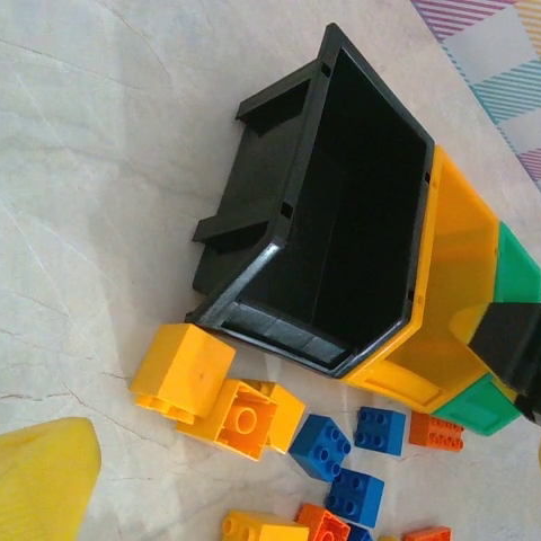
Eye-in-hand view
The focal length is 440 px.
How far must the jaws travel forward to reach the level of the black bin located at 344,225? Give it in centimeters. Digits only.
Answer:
25.3
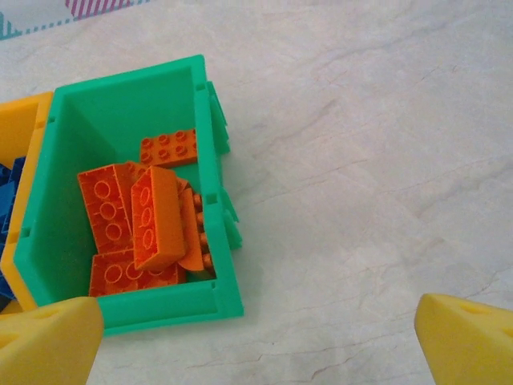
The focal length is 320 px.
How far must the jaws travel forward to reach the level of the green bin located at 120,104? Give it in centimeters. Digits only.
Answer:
18.8
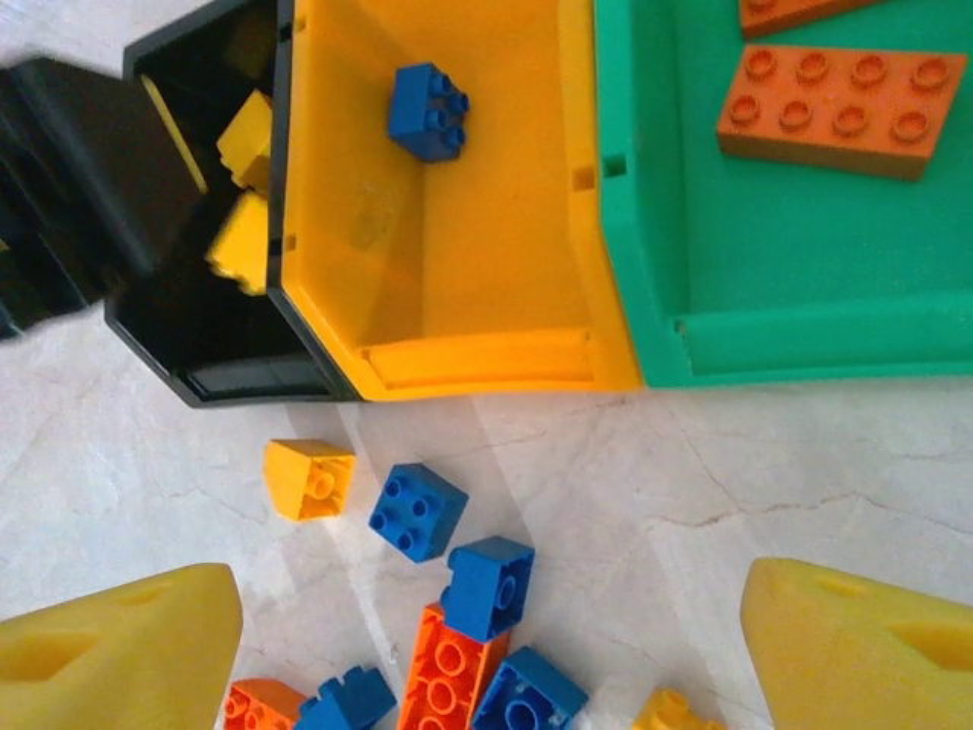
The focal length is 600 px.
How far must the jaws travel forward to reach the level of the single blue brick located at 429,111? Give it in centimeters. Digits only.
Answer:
21.1
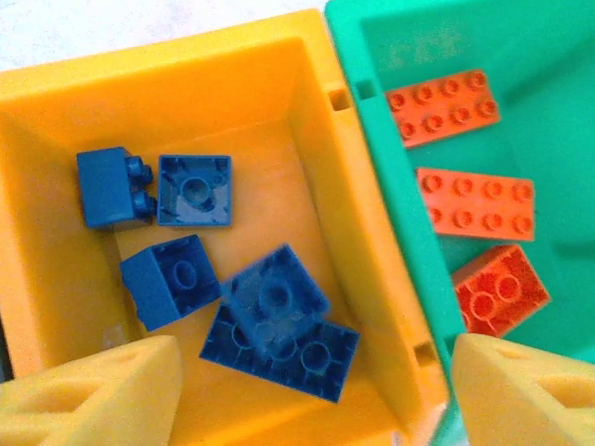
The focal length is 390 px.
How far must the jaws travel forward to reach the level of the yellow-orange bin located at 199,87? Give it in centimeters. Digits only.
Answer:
8.1
